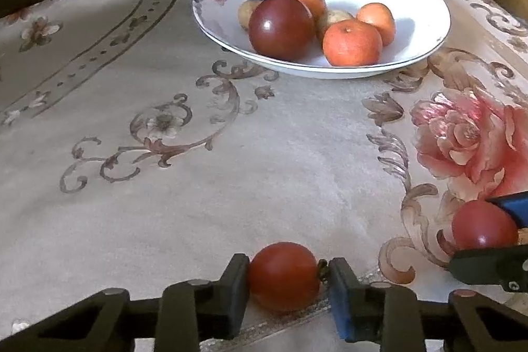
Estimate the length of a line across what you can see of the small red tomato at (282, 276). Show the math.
Real span: about 2.7 cm
Opposite edges: (278, 242), (288, 313)
Apparent span = sqrt((288 - 278)^2 + (313 - 242)^2) = 72 px
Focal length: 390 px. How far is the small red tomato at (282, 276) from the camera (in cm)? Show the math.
Distance = focal length * real span / apparent span = 390 * 2.7 / 72 = 14.6 cm
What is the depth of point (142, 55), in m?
0.24
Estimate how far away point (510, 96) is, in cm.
22.8
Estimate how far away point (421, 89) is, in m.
0.23
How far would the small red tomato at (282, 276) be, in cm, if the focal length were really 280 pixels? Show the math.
Distance = focal length * real span / apparent span = 280 * 2.7 / 72 = 10.5 cm
